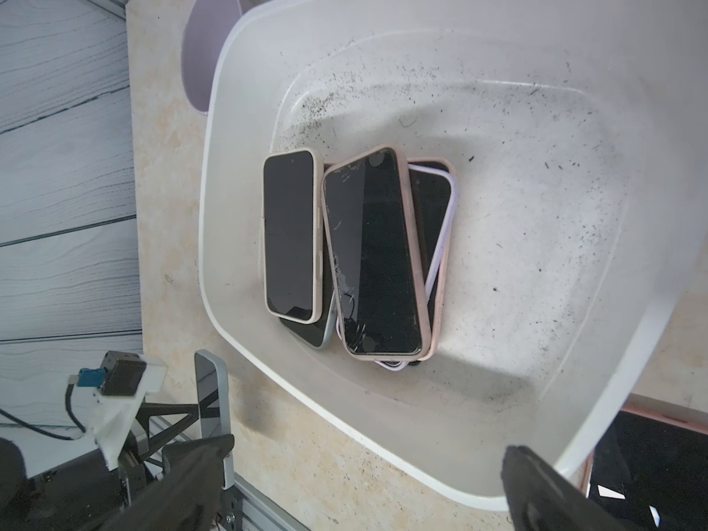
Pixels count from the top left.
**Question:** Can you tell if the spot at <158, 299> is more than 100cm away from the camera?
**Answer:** no

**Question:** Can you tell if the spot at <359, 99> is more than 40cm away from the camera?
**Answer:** no

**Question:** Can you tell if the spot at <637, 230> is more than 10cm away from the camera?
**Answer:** yes

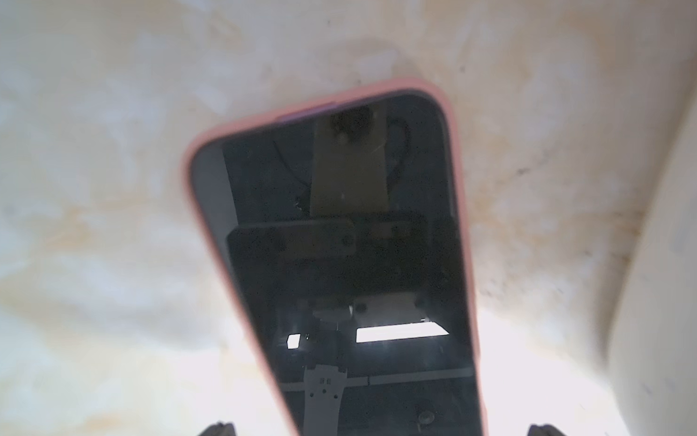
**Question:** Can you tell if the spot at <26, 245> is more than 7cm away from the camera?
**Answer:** yes

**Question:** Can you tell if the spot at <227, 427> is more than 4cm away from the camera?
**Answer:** yes

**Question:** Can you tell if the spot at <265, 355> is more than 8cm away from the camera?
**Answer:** yes

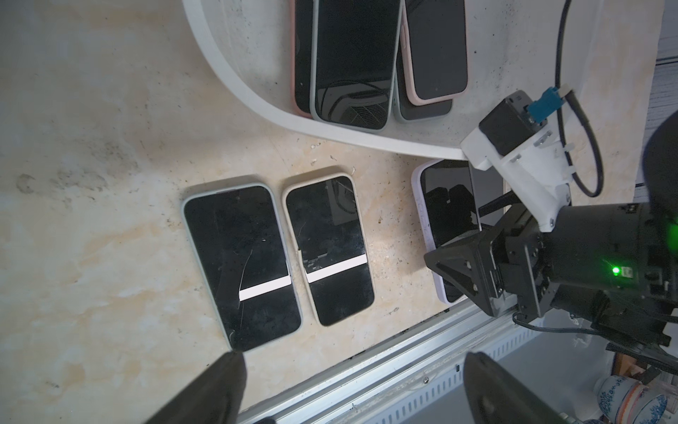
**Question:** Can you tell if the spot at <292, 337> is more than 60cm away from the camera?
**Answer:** no

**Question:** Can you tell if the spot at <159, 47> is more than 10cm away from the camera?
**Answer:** yes

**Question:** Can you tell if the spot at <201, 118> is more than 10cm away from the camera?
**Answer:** yes

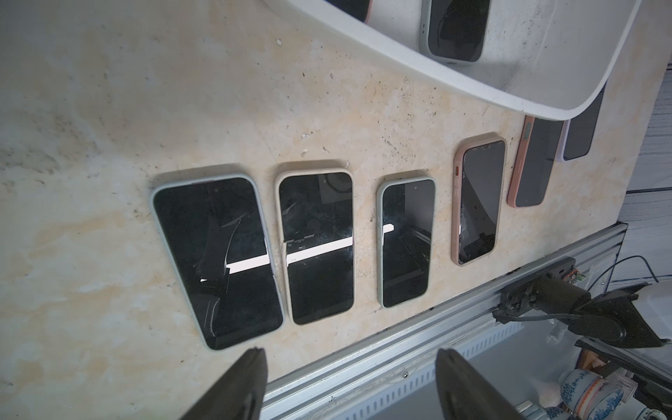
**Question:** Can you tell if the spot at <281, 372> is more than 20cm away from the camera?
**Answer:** yes

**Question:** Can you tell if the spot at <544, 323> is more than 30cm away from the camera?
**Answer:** yes

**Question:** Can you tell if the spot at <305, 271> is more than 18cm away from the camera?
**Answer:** yes

